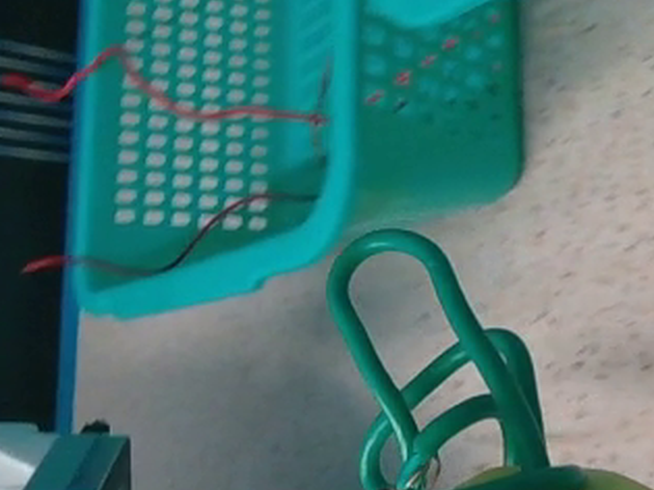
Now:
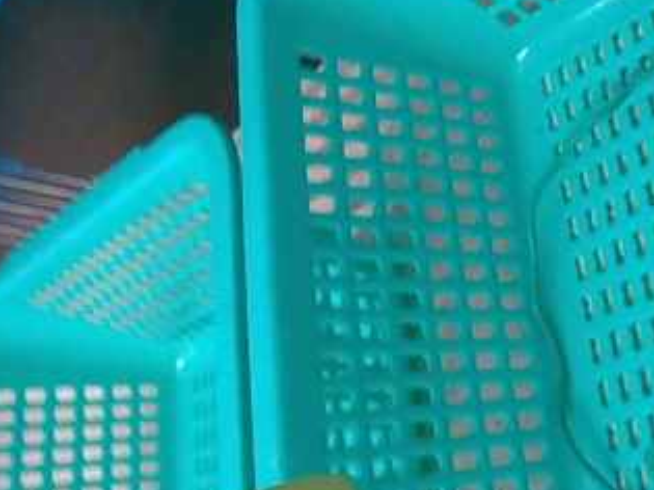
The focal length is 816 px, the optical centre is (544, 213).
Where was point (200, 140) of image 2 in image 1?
out of view
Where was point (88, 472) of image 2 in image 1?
out of view
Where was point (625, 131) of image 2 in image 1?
out of view
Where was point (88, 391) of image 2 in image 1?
out of view
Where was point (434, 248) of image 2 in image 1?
out of view
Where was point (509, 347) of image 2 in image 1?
out of view
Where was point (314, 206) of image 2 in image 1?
out of view
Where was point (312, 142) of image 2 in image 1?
out of view
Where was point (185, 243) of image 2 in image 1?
out of view
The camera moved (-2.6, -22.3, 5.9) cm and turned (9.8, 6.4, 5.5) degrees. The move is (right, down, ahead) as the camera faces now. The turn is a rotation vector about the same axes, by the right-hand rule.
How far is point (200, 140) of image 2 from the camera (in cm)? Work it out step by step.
In image 1: out of view, so can't triangulate
Depth by eye ≈ 28.2 cm
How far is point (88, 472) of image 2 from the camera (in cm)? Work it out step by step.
In image 1: out of view, so can't triangulate
Depth by eye ≈ 41.9 cm
